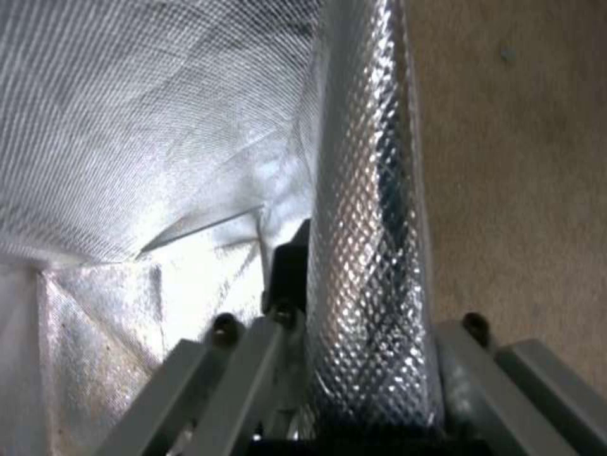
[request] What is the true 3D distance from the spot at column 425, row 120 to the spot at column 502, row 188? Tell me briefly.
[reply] ~12.8 centimeters
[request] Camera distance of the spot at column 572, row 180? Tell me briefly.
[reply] Close to 45.7 centimeters.
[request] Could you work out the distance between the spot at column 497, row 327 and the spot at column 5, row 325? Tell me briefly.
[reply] Around 47.3 centimeters, point to point.
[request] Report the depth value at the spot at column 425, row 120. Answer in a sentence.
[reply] The depth is 39.1 centimeters.
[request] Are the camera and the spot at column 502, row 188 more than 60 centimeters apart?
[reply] No.
